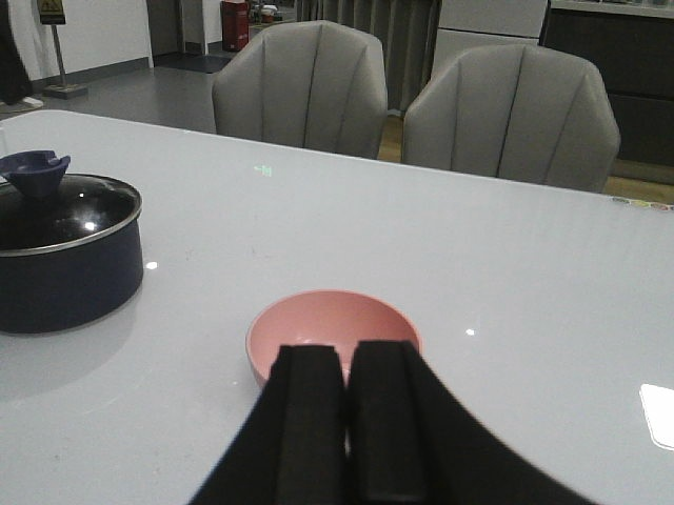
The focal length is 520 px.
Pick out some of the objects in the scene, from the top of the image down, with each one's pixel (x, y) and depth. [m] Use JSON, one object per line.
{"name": "gray chair", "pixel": [317, 85], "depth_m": 1.414}
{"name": "gray chair", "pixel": [537, 115], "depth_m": 1.236}
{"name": "dark blue cooking pot", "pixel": [71, 255], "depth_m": 0.444}
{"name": "pink bowl", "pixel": [339, 319], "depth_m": 0.462}

